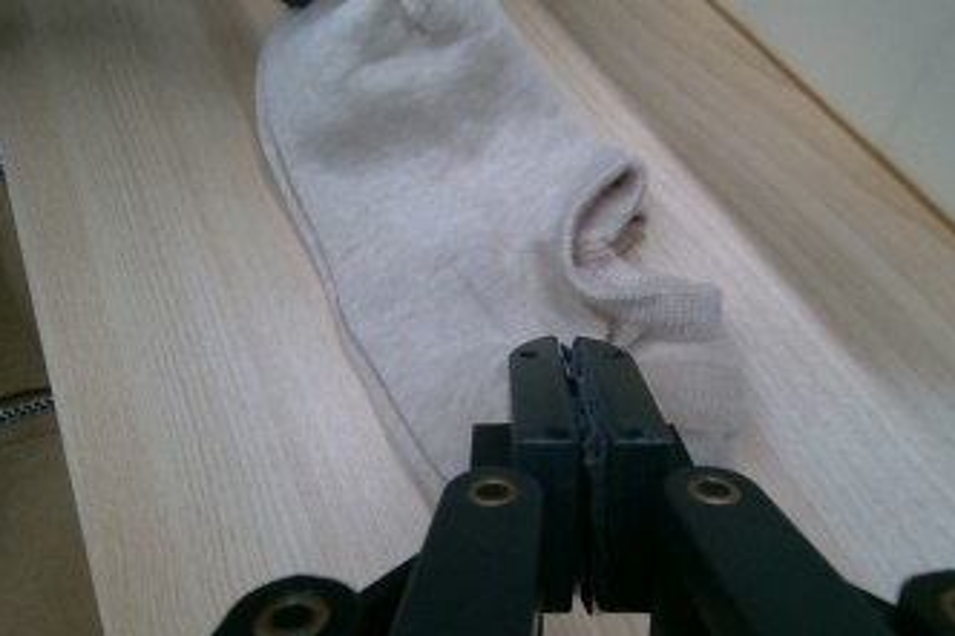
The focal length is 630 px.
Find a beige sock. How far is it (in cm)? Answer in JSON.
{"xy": [461, 197], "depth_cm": 17.9}
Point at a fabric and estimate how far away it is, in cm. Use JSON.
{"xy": [1, 602], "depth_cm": 15.6}
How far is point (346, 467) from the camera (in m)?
0.155
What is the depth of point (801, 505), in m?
0.137
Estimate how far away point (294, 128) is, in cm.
19.0
